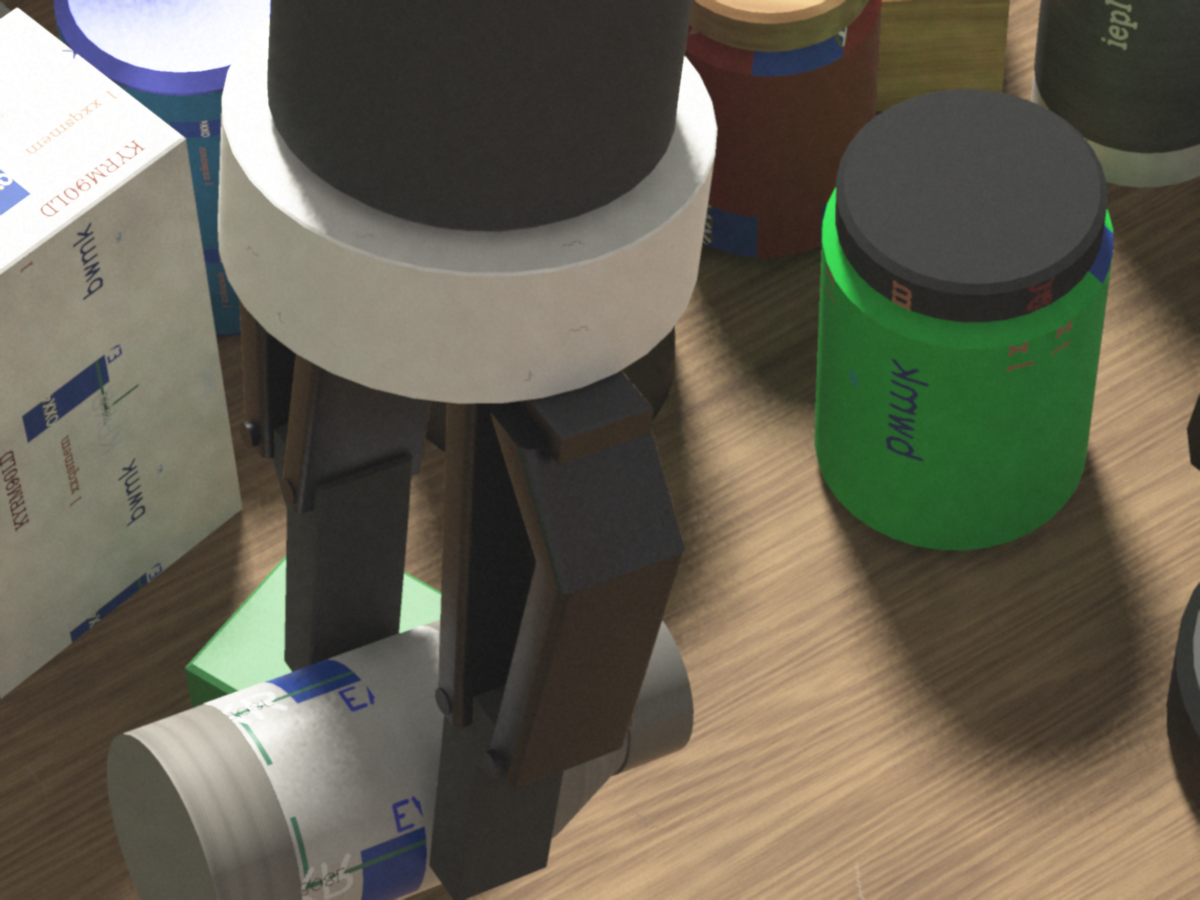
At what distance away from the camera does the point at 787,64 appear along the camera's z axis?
1078 millimetres

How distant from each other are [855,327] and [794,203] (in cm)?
10.6

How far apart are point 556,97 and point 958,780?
51.6cm

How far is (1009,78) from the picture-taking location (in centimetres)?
118.7

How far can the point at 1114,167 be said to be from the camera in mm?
1156

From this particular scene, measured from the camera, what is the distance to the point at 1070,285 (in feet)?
3.303

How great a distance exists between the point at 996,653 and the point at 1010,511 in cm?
3.8

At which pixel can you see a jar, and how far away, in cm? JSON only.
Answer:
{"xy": [961, 318], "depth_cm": 100.2}

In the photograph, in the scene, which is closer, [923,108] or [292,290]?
[292,290]

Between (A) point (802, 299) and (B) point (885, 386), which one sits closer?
(B) point (885, 386)

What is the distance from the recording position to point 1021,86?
1.185 metres

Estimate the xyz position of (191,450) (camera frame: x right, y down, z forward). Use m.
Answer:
(-0.108, 0.000, 1.059)

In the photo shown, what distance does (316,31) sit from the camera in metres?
0.554

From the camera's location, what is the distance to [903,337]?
1.010 meters

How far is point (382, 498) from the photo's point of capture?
2.204ft

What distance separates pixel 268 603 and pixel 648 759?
325 millimetres

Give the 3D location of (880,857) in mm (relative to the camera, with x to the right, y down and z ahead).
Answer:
(72, 105, 1026)

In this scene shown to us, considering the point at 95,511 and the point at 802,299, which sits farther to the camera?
the point at 802,299
